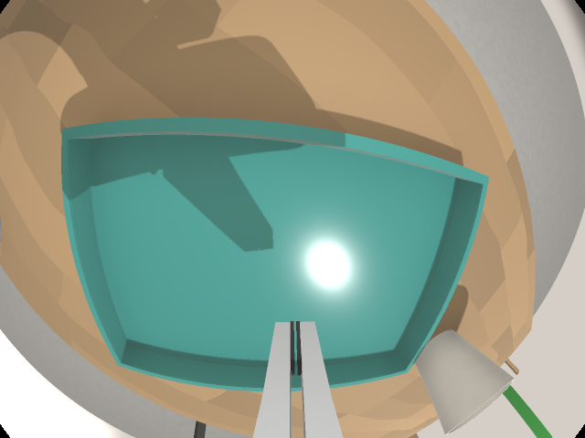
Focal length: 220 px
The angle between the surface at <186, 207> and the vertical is 90 deg.
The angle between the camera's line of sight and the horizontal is 72 deg.
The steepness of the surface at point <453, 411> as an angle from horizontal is 83 deg.
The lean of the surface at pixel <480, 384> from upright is 7 deg.
